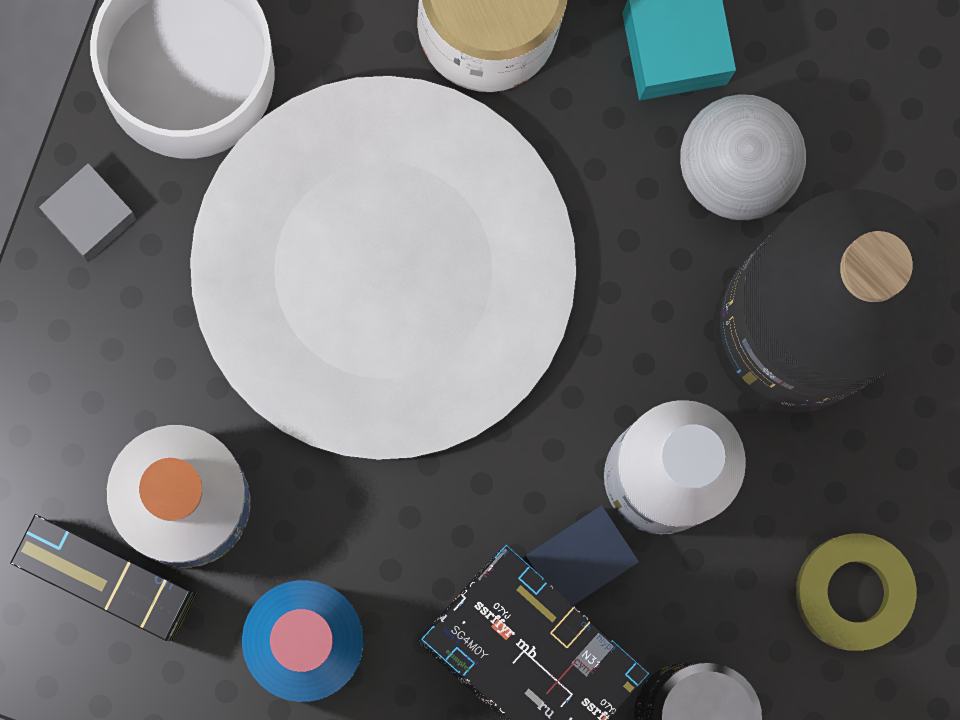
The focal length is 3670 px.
<question>What's the distance to point 6,186 from the camera position in feet?</question>
<answer>around 9.0 feet</answer>
<question>What's the depth of the block at 583,556 in this frame in feet?</question>
<answer>around 6.2 feet</answer>
<question>Give the depth of the box at 529,648 relative to the camera. [feet]</question>
<answer>around 5.7 feet</answer>
<question>What's the depth to the bottle at 178,496 in feet?</question>
<answer>around 5.8 feet</answer>
<question>What depth does the camera see point 43,113 at in feet?</question>
<answer>around 9.1 feet</answer>
